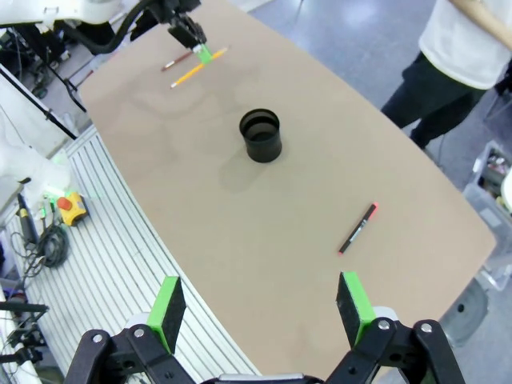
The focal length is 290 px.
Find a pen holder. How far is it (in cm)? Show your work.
Location: (258, 123)
Endpoints: (255, 110), (268, 162)
Apparent span = sqrt((268 - 255)^2 + (162 - 110)^2) = 54 px
Physical span ≈ 11.9 cm
Distance from the camera = focal length * physical span / apparent span = 290 * 11.9 / 54 = 63.9 cm
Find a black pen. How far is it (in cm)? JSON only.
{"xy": [372, 210], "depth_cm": 58.3}
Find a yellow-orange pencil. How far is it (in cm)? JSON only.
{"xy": [174, 84], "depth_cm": 72.4}
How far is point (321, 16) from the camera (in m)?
2.039
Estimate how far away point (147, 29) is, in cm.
191.9
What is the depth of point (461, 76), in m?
0.655
